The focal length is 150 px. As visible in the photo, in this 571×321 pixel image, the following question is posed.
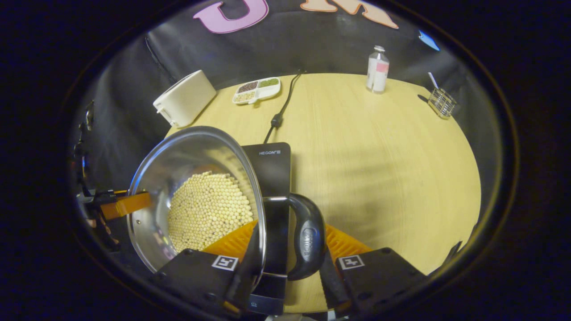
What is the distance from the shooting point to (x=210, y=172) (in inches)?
8.01

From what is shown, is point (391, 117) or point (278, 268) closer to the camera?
point (278, 268)

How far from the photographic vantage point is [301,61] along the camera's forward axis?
406 mm

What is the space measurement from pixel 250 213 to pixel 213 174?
9.2 centimetres

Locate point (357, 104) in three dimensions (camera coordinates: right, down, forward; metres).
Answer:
(0.188, -0.180, 0.317)

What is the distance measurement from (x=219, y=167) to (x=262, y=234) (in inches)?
5.34

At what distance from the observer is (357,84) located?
37.2cm

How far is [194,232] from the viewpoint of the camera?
157 mm

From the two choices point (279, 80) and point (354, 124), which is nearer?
point (354, 124)

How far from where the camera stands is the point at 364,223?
181mm

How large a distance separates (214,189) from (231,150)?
0.283 feet

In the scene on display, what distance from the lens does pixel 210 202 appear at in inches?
7.13

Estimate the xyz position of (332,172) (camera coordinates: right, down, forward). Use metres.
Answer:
(0.078, 0.016, 0.237)

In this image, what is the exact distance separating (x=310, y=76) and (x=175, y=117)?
50.2 cm

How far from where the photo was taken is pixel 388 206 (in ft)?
0.604

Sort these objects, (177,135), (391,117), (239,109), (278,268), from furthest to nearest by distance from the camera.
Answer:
(239,109) → (391,117) → (177,135) → (278,268)

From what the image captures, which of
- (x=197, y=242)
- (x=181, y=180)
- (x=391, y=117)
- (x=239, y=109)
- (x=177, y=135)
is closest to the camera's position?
(x=197, y=242)

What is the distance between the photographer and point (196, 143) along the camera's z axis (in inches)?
6.83

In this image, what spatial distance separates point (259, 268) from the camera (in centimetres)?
7.9

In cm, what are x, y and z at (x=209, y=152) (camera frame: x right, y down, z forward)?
(-10.7, -1.9, 18.2)

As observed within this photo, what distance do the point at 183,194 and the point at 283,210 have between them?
0.173 meters

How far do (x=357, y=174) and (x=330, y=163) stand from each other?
2.09 inches

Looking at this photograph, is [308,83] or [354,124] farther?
[308,83]
